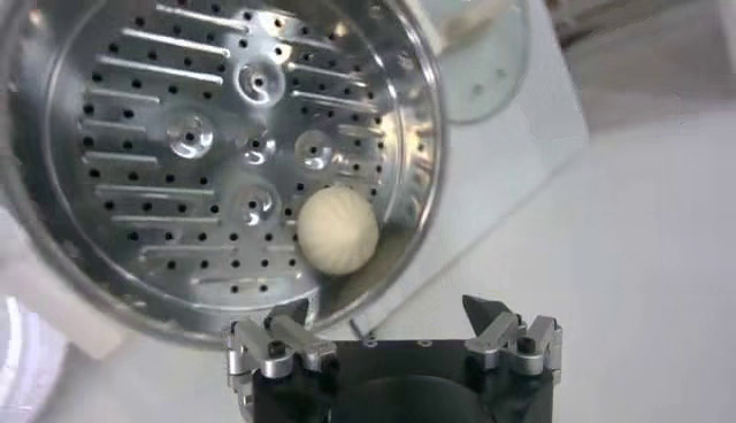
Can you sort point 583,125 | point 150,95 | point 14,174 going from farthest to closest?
point 583,125, point 150,95, point 14,174

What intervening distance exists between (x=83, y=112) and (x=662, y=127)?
0.810 m

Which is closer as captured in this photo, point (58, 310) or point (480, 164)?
point (58, 310)

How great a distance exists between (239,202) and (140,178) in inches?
3.00

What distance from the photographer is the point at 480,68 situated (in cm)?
57.9

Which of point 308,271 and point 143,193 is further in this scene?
point 308,271

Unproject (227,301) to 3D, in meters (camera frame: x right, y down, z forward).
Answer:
(-0.126, 0.073, 0.330)

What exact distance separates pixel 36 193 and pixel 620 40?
1.478m

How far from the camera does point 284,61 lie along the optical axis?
1.077ft

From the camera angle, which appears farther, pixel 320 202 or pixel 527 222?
pixel 527 222

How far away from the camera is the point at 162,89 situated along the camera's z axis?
0.293 m

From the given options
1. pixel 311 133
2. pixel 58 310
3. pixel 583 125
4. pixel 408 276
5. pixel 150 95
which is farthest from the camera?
pixel 583 125

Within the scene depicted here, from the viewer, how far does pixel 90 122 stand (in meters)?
0.276

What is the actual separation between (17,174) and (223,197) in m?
0.132

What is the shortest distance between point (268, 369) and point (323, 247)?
0.179 metres

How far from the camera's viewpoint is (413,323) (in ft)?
1.826

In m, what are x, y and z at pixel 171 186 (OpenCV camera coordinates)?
(-0.160, -0.026, 0.303)

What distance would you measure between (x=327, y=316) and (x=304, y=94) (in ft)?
0.636

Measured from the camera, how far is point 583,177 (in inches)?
24.97

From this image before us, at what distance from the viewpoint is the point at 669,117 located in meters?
0.662

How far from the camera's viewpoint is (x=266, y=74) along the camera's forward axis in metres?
0.323

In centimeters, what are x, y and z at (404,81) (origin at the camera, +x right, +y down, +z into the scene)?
(3.0, -12.4, 34.2)

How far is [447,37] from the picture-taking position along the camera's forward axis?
52.0cm
